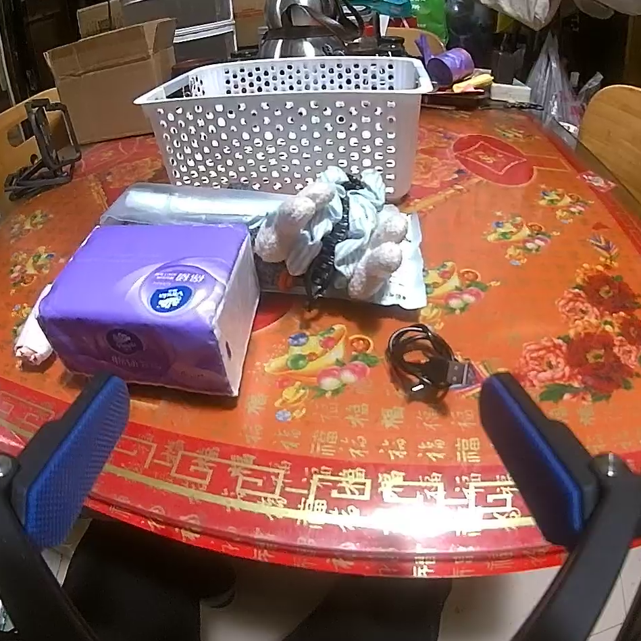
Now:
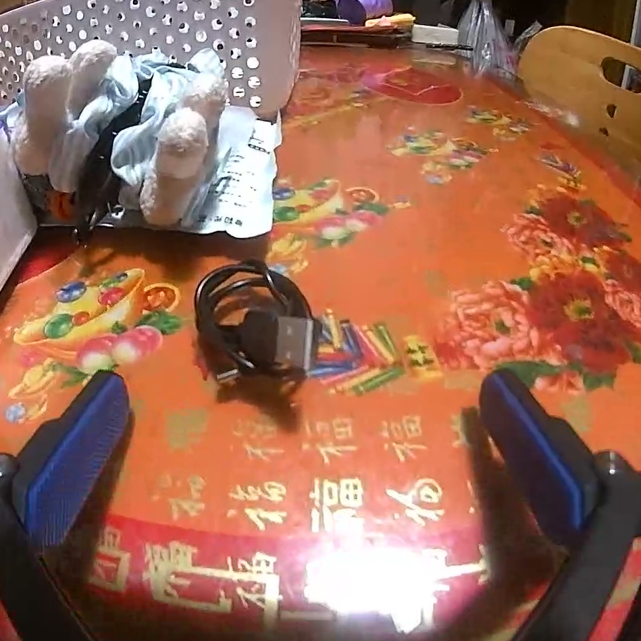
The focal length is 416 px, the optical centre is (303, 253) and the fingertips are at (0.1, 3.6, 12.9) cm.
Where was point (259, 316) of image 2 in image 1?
[437, 360]
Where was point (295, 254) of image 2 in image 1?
[435, 318]
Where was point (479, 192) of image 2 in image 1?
[544, 273]
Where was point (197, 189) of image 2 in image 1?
[385, 280]
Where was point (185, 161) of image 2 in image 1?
[388, 271]
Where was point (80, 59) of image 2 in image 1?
[316, 197]
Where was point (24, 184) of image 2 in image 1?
[257, 265]
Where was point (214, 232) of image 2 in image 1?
[391, 304]
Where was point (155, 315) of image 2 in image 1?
[360, 355]
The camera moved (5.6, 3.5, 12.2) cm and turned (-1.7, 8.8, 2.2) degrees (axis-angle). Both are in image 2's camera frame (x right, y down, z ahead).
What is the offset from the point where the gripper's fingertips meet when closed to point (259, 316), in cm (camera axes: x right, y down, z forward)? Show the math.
Match in image 1: (437, 360)
Lens distortion: too large to triangulate
Estimated depth ≈ 11.4 cm
Right of the camera = (x - centre x) · depth / focal length = (259 - 303) · 11.4 / 416 = -1.2 cm
Down from the camera = (y - centre y) · depth / focal length = (316 - 253) · 11.4 / 416 = 1.7 cm
Offset = (right, down, depth) - fingertips = (-1.2, 1.7, 11.4) - (0.1, 3.6, 12.9) = (-1.3, -1.9, -1.5) cm
Between the fingers? no
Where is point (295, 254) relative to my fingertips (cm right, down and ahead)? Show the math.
Match in image 1: (435, 318)
Lens distortion: too large to triangulate
Estimated depth ≈ 18.1 cm
Right of the camera = (x - centre x) · depth / focal length = (295 - 303) · 18.1 / 416 = -0.3 cm
Down from the camera = (y - centre y) · depth / focal length = (254 - 253) · 18.1 / 416 = 0.0 cm
Offset = (right, down, depth) - fingertips = (-0.3, 0.0, 18.1) - (0.1, 3.6, 12.9) = (-0.4, -3.6, 5.2) cm
Between the fingers? no
